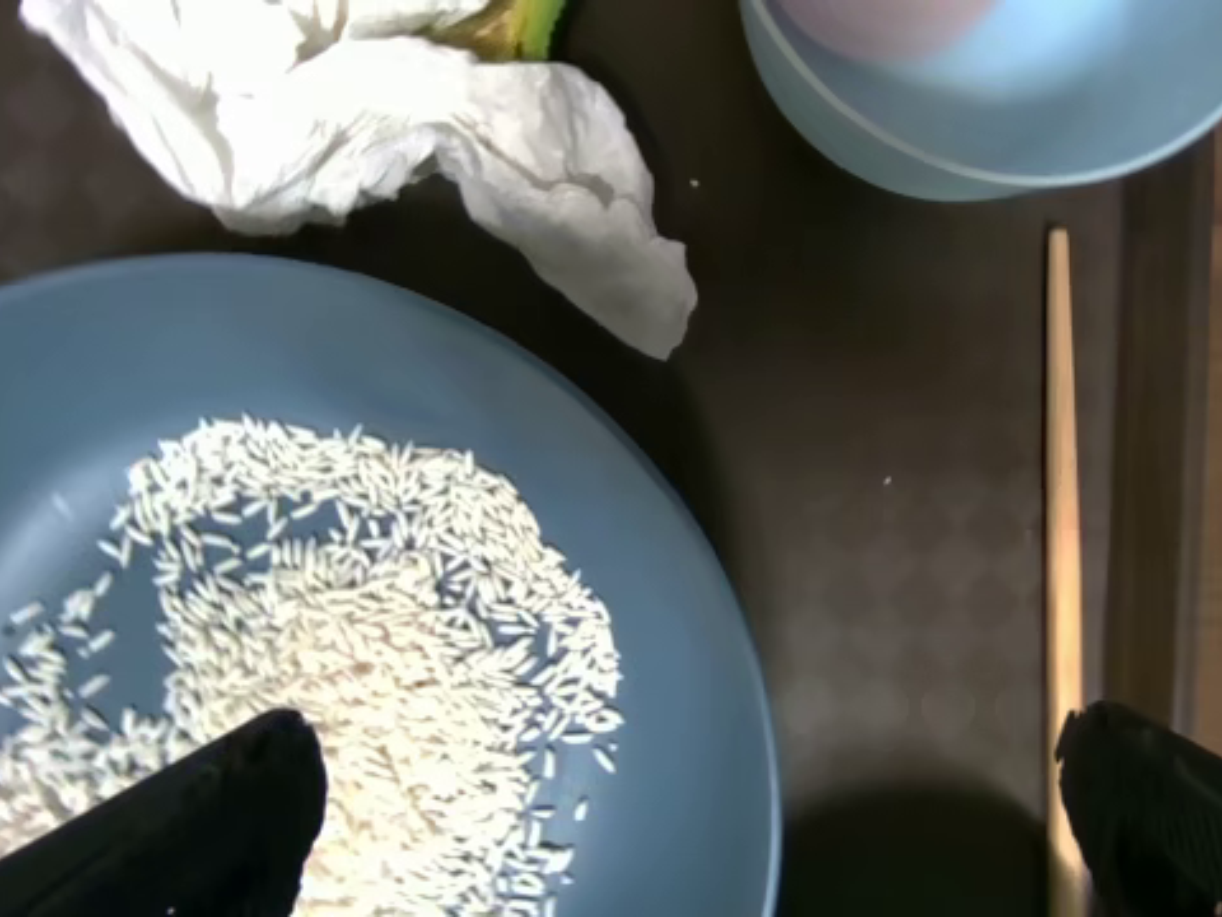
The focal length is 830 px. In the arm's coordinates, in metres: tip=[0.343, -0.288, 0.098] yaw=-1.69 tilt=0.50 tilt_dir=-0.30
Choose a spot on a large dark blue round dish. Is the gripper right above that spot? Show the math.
Large dark blue round dish: pixel (31, 385)
Where the gripper would land: (643, 634)
Error right in the picture ≈ -0.120 m
Error up in the picture ≈ 0.049 m
Picture right, in the arm's axes = (cos(yaw), sin(yaw)) = (cos(-1.69), sin(-1.69)) = (-0.119, -0.993)
Picture up, in the arm's axes = (-sin(yaw), cos(yaw)) = (0.993, -0.119)
Move = error right × picture right + error up × picture up = -0.120 × (-0.119, -0.993) + 0.049 × (0.993, -0.119) = (0.063, 0.113) m
Goal = tip + move = (0.343, -0.288) + (0.063, 0.113) = (0.406, -0.175) m
Length of the move = √(0.063² + 0.113²) = 0.129 m
Lined up (within 0.02 m)? 0.129 ≥ 0.02, so no
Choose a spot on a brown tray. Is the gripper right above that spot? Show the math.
Brown tray: pixel (836, 421)
Where the gripper would land: (643, 634)
Error right in the picture ≈ 0.047 m
Error up in the picture ≈ 0.047 m
Picture right, in the arm's axes = (cos(yaw), sin(yaw)) = (cos(-1.69), sin(-1.69)) = (-0.119, -0.993)
Picture up, in the arm's axes = (-sin(yaw), cos(yaw)) = (0.993, -0.119)
Move = error right × picture right + error up × picture up = 0.047 × (-0.119, -0.993) + 0.047 × (0.993, -0.119) = (0.041, -0.052) m
Goal = tip + move = (0.343, -0.288) + (0.041, -0.052) = (0.384, -0.340) m
Length of the move = √(0.041² + (-0.052)²) = 0.066 m
Lined up (within 0.02 m)? 0.066 ≥ 0.02, so no
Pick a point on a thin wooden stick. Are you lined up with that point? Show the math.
Thin wooden stick: pixel (1062, 352)
Where the gripper would land: (643, 634)
Error right in the picture ≈ 0.101 m
Error up in the picture ≈ 0.064 m
Picture right, in the arm's axes = (cos(yaw), sin(yaw)) = (cos(-1.69), sin(-1.69)) = (-0.119, -0.993)
Picture up, in the arm's axes = (-sin(yaw), cos(yaw)) = (0.993, -0.119)
Move = error right × picture right + error up × picture up = 0.101 × (-0.119, -0.993) + 0.064 × (0.993, -0.119) = (0.052, -0.108) m
Goal = tip + move = (0.343, -0.288) + (0.052, -0.108) = (0.395, -0.396) m
Length of the move = √(0.052² + (-0.108)²) = 0.120 m
Lined up (within 0.02 m)? 0.120 ≥ 0.02, so no
